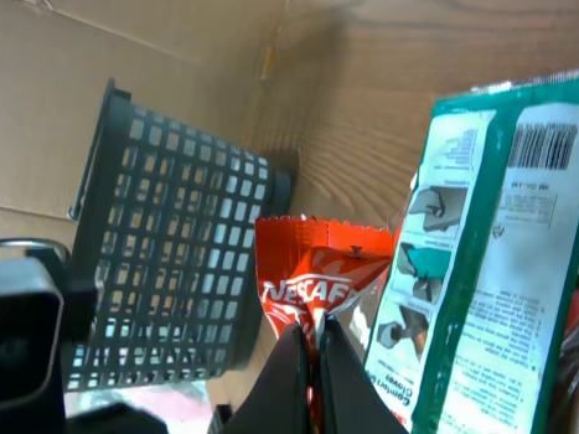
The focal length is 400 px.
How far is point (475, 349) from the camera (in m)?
0.246
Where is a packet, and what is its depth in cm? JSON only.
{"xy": [474, 305], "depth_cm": 25.5}
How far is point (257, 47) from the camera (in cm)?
86.6
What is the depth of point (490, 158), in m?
0.277
